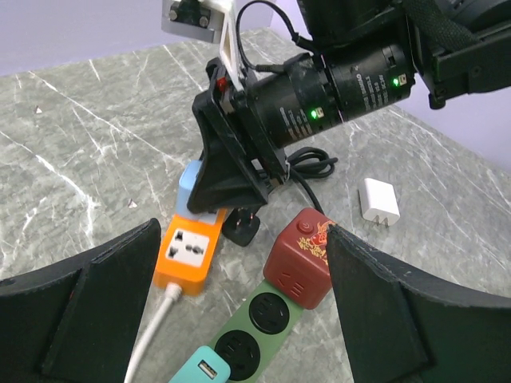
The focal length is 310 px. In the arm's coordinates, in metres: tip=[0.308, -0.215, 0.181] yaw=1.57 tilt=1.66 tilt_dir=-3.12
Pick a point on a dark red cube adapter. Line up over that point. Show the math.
Dark red cube adapter: pixel (299, 255)
Spot straight below the gripper: (201, 348)
Offset right in the picture ≈ 0.060 m
Offset up in the picture ≈ 0.045 m
Picture right, in the arm's axes = (cos(yaw), sin(yaw)) = (cos(1.57), sin(1.57)) = (0.001, 1.000)
Picture up, in the arm's axes = (-sin(yaw), cos(yaw)) = (-1.000, 0.001)
Move = offset right × picture right + offset up × picture up = 0.060 × (0.001, 1.000) + 0.045 × (-1.000, 0.001) = (-0.045, 0.060) m
Goal = tip + move = (0.308, -0.215) + (-0.045, 0.060) = (0.263, -0.155) m
Length of the move = √((-0.045)² + 0.060²) = 0.075 m
Already lined up (within 0.02 m)? 0.075 ≥ 0.02, so no
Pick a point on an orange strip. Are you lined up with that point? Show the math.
Orange strip: pixel (188, 255)
Spot straight below the gripper: (201, 348)
Offset right in the picture ≈ -0.025 m
Offset up in the picture ≈ 0.068 m
Picture right, in the arm's axes = (cos(yaw), sin(yaw)) = (cos(1.57), sin(1.57)) = (0.001, 1.000)
Picture up, in the arm's axes = (-sin(yaw), cos(yaw)) = (-1.000, 0.001)
Move = offset right × picture right + offset up × picture up = -0.025 × (0.001, 1.000) + 0.068 × (-1.000, 0.001) = (-0.068, -0.025) m
Goal = tip + move = (0.308, -0.215) + (-0.068, -0.025) = (0.240, -0.240) m
Length of the move = √((-0.068)² + (-0.025)²) = 0.072 m
Lined up (within 0.02 m)? 0.072 ≥ 0.02, so no
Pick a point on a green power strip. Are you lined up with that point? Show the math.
Green power strip: pixel (267, 319)
Spot straight below the gripper: (201, 348)
Offset right in the picture ≈ 0.051 m
Offset up in the picture ≈ 0.019 m
Picture right, in the arm's axes = (cos(yaw), sin(yaw)) = (cos(1.57), sin(1.57)) = (0.001, 1.000)
Picture up, in the arm's axes = (-sin(yaw), cos(yaw)) = (-1.000, 0.001)
Move = offset right × picture right + offset up × picture up = 0.051 × (0.001, 1.000) + 0.019 × (-1.000, 0.001) = (-0.019, 0.051) m
Goal = tip + move = (0.308, -0.215) + (-0.019, 0.051) = (0.289, -0.164) m
Length of the move = √((-0.019)² + 0.051²) = 0.054 m
Lined up (within 0.02 m)? 0.054 ≥ 0.02, so no
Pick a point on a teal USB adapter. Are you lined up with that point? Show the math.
Teal USB adapter: pixel (200, 371)
Spot straight below the gripper: (201, 348)
Offset right in the picture ≈ -0.004 m
Offset up in the picture ≈ -0.038 m
Picture right, in the arm's axes = (cos(yaw), sin(yaw)) = (cos(1.57), sin(1.57)) = (0.001, 1.000)
Picture up, in the arm's axes = (-sin(yaw), cos(yaw)) = (-1.000, 0.001)
Move = offset right × picture right + offset up × picture up = -0.004 × (0.001, 1.000) + (-0.038) × (-1.000, 0.001) = (0.038, -0.004) m
Goal = tip + move = (0.308, -0.215) + (0.038, -0.004) = (0.346, -0.219) m
Length of the move = √(0.038² + (-0.004)²) = 0.038 m
Lined up (within 0.02 m)? 0.038 ≥ 0.02, so no
